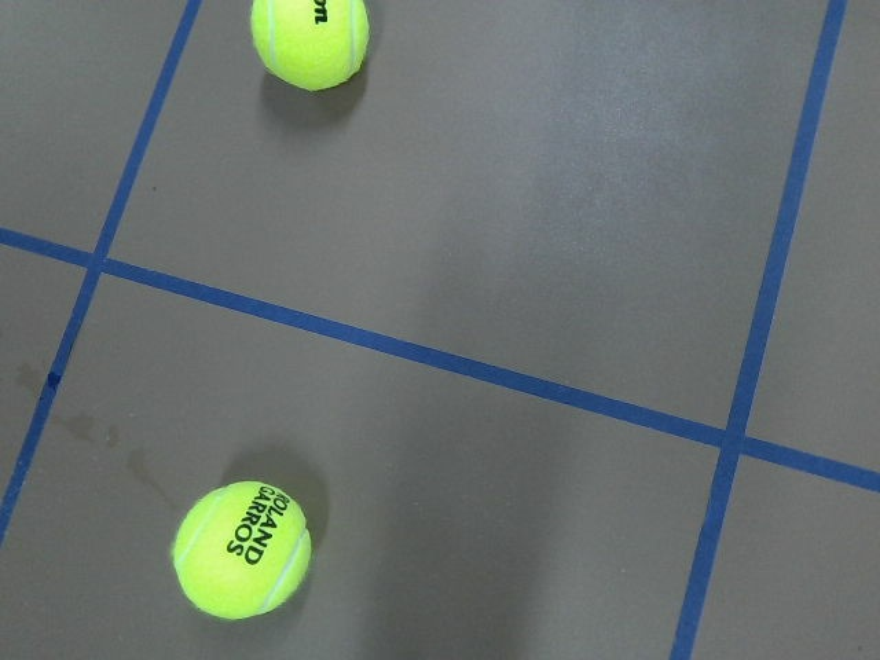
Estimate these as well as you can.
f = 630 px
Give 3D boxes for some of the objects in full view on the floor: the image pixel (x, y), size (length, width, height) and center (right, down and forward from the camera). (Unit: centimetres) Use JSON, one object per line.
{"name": "yellow tennis ball", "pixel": [242, 549], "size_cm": [6.4, 6.0, 6.7], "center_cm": [-9.8, 11.4, 33.9]}

